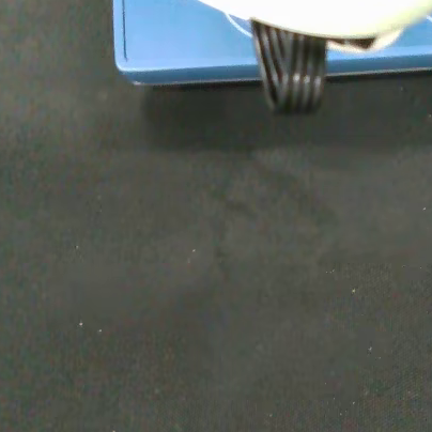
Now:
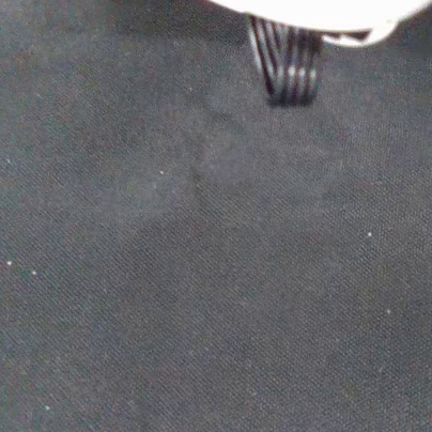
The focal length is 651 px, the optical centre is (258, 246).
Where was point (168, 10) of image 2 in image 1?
[193, 128]
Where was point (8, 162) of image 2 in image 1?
[76, 248]
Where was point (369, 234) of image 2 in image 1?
[353, 291]
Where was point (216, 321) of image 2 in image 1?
[239, 362]
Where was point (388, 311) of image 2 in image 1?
[371, 348]
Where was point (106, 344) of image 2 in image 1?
[156, 384]
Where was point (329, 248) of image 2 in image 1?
[323, 303]
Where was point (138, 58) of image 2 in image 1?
[172, 165]
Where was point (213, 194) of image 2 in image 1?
[233, 265]
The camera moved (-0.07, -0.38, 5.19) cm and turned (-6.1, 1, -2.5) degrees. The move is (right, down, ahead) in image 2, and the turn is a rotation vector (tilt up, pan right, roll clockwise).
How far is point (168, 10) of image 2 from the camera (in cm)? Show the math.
Same point in image 1: (193, 128)
Lens distortion: small
With the camera's turn undone = (193, 128) rotated by (6.1, -1, 2.5) degrees = (187, 51)
Parallax in y = 51 - 10 = 41 px
Pixels from centre = 51 - 246 = -195 px
Depth = (focal length * move down - pixels from centre * move ahead) / parallax = (651 * (-0.38) - (-195) * 5.19) / 41 = (-247.38 - (-1012.05)) / 41 = 764.67 / 41 = 18.7 cm
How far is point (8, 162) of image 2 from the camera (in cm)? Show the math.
Same point in image 1: (76, 248)
Lens distortion: small
With the camera's turn undone = (76, 248) rotated by (6.1, -1, 2.5) degrees = (64, 170)
Parallax in x = 64 - 8 = 56 px
Pixels from centre = 64 - 258 = -194 px
Depth = (focal length * move right - pixels from centre * move ahead) / parallax = (651 * (-0.07) - (-194) * 5.19) / 56 = (-45.57 - (-1006.86)) / 56 = 961.29 / 56 = 17.2 cm
